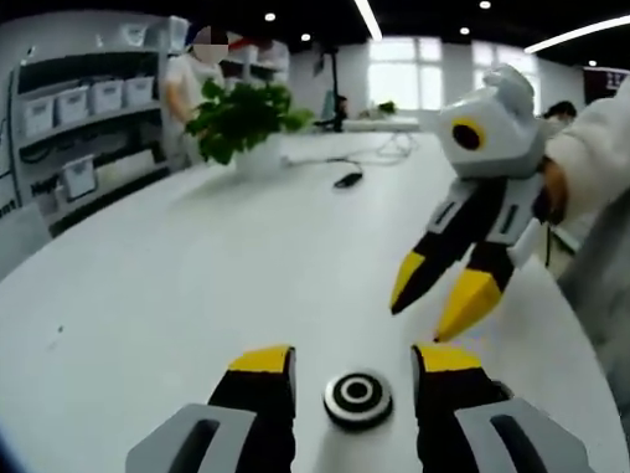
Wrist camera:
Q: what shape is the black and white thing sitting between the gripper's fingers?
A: it's round, with a ring pattern on top.
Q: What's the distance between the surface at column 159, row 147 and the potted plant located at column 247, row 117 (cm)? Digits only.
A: 236.6
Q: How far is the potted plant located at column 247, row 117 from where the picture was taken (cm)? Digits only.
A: 61.6
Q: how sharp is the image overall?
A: a bit blurry and soft
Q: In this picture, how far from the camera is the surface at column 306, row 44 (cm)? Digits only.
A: 422.8
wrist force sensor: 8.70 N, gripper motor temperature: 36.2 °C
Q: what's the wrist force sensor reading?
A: 8.70 N
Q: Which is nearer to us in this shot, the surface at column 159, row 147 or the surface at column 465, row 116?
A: surface at column 465, row 116
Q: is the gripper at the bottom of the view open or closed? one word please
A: open
